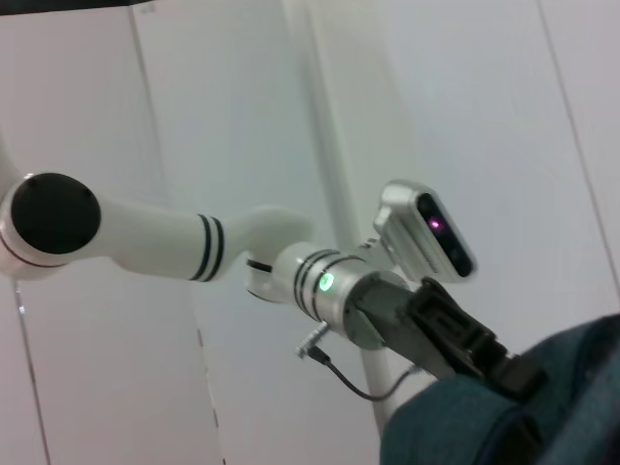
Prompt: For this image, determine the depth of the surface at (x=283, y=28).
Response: Roughly 1.48 metres

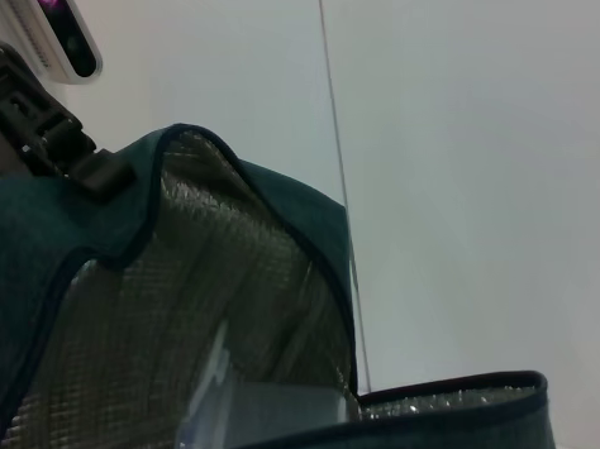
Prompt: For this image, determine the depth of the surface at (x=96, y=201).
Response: Roughly 0.28 metres

